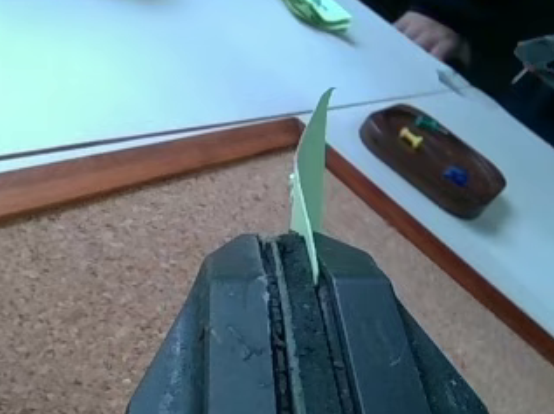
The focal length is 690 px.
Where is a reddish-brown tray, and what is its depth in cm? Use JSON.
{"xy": [479, 193], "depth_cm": 40.6}
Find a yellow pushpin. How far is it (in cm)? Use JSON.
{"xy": [411, 137], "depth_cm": 41.8}
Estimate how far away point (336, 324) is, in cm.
7.1
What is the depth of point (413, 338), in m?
0.071
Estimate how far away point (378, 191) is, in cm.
37.0
